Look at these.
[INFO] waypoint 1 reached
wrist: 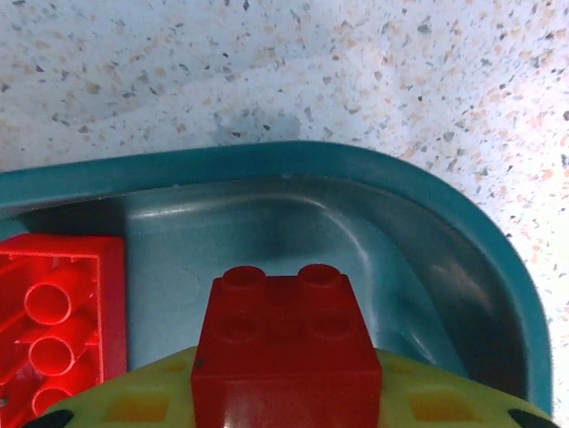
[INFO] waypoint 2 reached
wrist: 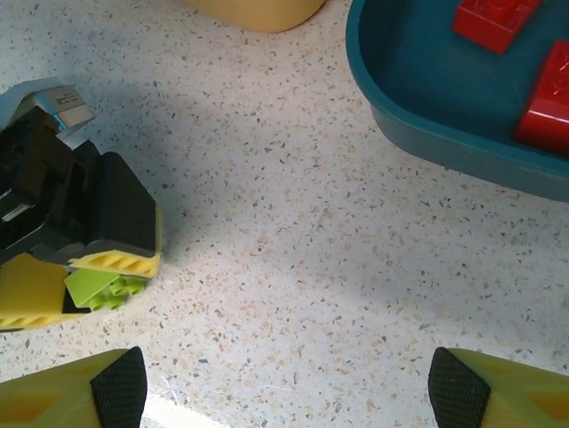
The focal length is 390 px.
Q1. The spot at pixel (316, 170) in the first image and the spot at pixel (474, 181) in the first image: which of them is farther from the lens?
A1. the spot at pixel (474, 181) in the first image

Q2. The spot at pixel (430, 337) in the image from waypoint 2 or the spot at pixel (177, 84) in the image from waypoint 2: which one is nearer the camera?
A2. the spot at pixel (430, 337) in the image from waypoint 2

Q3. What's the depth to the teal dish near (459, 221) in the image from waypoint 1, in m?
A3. 0.068m

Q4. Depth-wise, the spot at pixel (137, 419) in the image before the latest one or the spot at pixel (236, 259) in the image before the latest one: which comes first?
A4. the spot at pixel (137, 419) in the image before the latest one

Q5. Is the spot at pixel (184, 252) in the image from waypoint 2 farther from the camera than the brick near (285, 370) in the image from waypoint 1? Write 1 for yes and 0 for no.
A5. 1

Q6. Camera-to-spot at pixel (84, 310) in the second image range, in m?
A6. 0.224m

